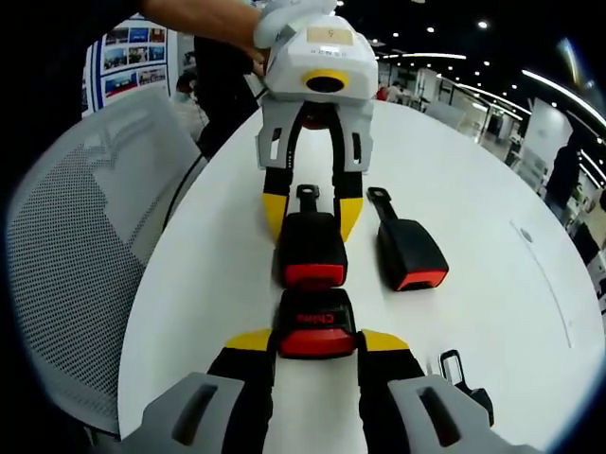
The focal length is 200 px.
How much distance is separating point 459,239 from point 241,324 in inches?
10.79

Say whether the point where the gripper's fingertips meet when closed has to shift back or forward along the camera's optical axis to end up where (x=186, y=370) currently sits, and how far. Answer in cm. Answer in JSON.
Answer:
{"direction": "back", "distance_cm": 1.9}

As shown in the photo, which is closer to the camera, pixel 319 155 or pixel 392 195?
pixel 392 195

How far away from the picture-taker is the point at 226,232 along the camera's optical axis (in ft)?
0.69

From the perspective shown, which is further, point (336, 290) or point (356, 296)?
point (356, 296)

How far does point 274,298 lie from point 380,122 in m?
0.72

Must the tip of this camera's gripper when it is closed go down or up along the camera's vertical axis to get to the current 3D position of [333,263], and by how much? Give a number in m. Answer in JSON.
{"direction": "up", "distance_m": 0.040}

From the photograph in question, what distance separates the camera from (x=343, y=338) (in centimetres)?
11.2

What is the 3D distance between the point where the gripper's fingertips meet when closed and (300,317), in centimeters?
1.5

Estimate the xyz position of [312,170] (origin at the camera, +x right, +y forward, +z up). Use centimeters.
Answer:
(0.6, 31.5, 10.4)

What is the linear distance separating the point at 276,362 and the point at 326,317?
0.05 metres

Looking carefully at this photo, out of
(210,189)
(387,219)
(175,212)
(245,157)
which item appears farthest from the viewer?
(245,157)

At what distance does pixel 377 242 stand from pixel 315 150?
252mm

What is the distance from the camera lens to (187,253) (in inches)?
7.36

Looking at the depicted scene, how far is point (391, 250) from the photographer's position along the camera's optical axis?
167mm

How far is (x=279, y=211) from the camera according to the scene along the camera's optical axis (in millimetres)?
177

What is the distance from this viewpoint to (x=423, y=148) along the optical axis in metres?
0.46

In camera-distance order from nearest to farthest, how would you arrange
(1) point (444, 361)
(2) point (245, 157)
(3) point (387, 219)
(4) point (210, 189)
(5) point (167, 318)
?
(1) point (444, 361) < (5) point (167, 318) < (3) point (387, 219) < (4) point (210, 189) < (2) point (245, 157)

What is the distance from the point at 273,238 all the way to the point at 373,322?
0.13 m

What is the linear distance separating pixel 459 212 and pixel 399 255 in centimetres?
20.5

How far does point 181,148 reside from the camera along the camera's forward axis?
0.924 feet

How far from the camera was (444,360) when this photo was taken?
0.11m

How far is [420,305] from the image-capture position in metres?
0.15

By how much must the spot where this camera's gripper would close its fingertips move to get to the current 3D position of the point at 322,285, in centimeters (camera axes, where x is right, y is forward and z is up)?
(0.6, 2.8, 2.2)

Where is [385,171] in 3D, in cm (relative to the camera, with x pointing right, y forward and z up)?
(13.6, 32.8, 11.2)

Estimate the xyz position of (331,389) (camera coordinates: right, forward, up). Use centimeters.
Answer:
(1.6, 10.9, -10.8)

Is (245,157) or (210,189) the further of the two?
(245,157)
